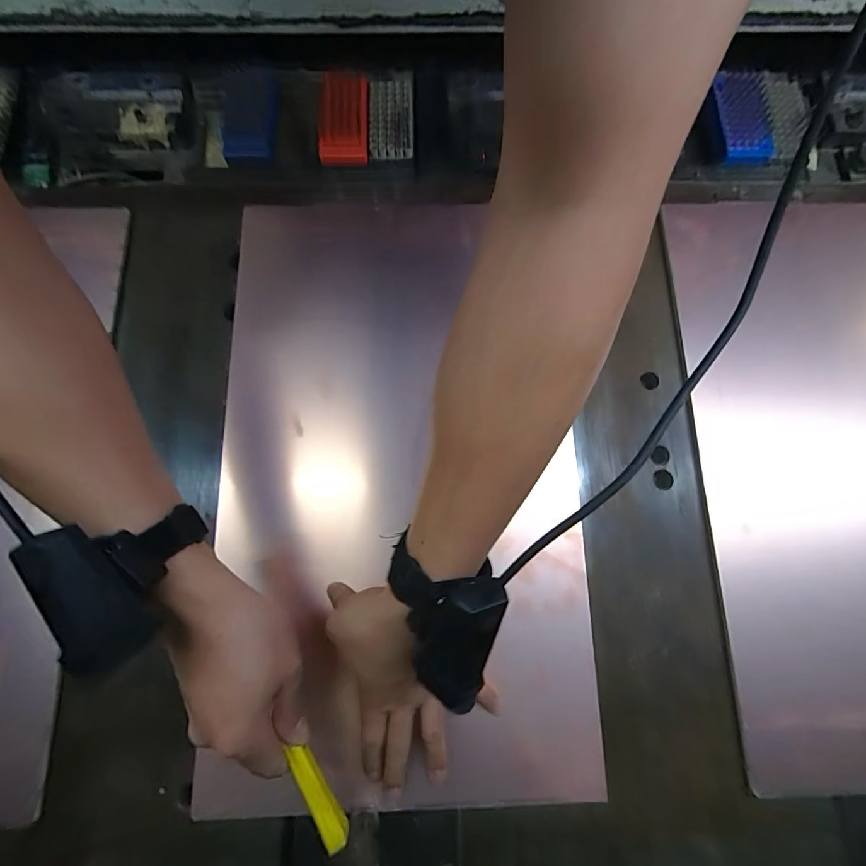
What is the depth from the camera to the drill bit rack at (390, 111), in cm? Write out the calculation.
Edge pixels: (391, 72), (390, 161)
Actual size across the view ≈ 10.7 cm
Apparent size = sqrt((391 - 390)^2 + (161 - 72)^2) = 89 px
Focal length ≈ 410 px
Depth = focal length * actual size / apparent size = 410 * 10.7 / 89 = 49.3 cm
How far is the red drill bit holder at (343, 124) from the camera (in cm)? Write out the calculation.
Edge pixels: (343, 71), (343, 165)
Actual size across the view ≈ 11.0 cm
Apparent size = 165 - 71 = 94 px
Depth = focal length * actual size / apparent size = 410 * 11.0 / 94 = 48.0 cm
